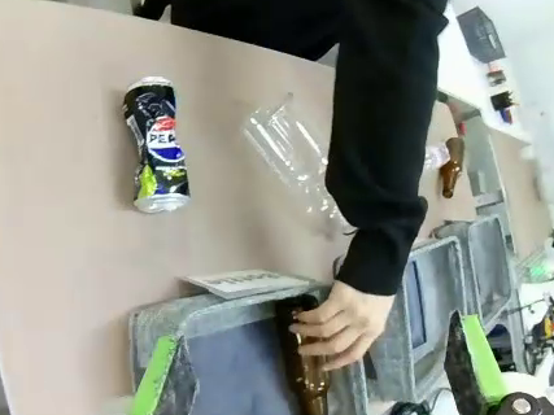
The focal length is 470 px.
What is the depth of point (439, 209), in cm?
99.4
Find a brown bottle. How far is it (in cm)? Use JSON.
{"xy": [309, 394], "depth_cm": 54.2}
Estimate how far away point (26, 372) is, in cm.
36.5
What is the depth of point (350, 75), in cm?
45.6
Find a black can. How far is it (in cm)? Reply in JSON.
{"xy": [157, 145], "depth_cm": 45.7}
